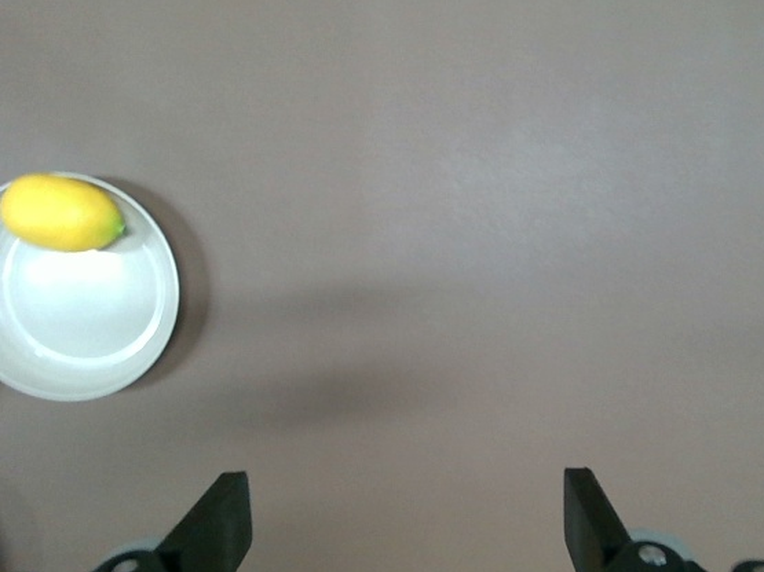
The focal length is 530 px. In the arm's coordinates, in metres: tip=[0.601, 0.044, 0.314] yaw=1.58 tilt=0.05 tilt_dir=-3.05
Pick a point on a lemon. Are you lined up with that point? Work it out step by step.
Lemon: pixel (59, 212)
Spot straight below the gripper: (430, 324)
Offset right in the image: about -0.284 m
Offset up in the image: about 0.103 m
Image right, in the arm's axes = (cos(yaw), sin(yaw)) = (cos(1.58), sin(1.58)) = (-0.009, 1.000)
Image up, in the arm's axes = (-sin(yaw), cos(yaw)) = (-1.000, -0.009)
Move = offset right * image right + offset up * image up = -0.284 * (-0.009, 1.000) + 0.103 * (-1.000, -0.009) = (-0.100, -0.285) m
Target = tip + move = (0.601, 0.044) + (-0.100, -0.285) = (0.501, -0.241) m
Length of the move = sqrt((-0.100)^2 + (-0.285)^2) = 0.302 m
Lined up (within 0.02 m)? 0.302 >= 0.02, so no
